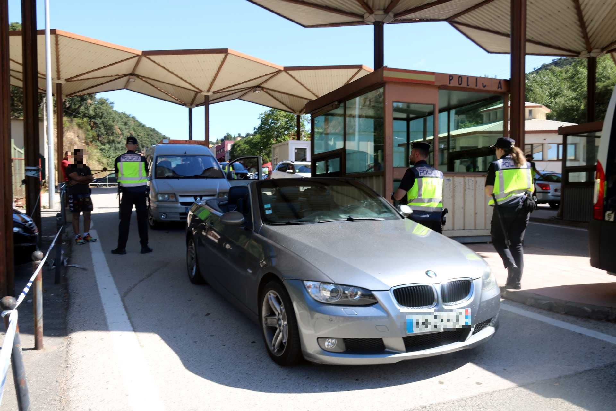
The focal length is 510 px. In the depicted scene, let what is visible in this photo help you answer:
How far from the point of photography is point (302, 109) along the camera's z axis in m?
32.9

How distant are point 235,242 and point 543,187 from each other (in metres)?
18.6

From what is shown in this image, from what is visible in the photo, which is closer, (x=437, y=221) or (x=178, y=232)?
(x=437, y=221)

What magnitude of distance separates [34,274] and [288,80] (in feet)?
77.9

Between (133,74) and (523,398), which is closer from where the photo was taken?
(523,398)

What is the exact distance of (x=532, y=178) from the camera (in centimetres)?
622

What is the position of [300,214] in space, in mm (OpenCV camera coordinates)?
(-74, 89, 4781)

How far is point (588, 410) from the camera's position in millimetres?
3055

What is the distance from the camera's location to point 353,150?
418 inches

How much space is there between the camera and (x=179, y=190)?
1072 cm

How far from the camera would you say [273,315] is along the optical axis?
3.92 m

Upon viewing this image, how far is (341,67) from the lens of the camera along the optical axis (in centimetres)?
2388

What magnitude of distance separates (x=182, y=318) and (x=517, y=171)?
3.92m

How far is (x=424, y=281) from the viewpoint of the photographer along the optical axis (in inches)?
136

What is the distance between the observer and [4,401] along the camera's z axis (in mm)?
3242

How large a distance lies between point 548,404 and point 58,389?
3.16m

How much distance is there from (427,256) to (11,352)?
2684 mm

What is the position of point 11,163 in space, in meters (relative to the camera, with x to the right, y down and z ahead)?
(-3.14, -0.44, 5.41)

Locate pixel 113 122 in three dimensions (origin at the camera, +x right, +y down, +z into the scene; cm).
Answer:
(-2246, -955, 5912)

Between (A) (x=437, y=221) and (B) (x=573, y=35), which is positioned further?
(B) (x=573, y=35)

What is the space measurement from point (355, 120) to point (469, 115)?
232cm

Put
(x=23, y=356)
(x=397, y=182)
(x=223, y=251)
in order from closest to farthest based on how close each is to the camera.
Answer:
1. (x=23, y=356)
2. (x=223, y=251)
3. (x=397, y=182)

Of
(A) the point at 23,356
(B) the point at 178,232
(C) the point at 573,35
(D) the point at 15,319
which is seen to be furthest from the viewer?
(C) the point at 573,35
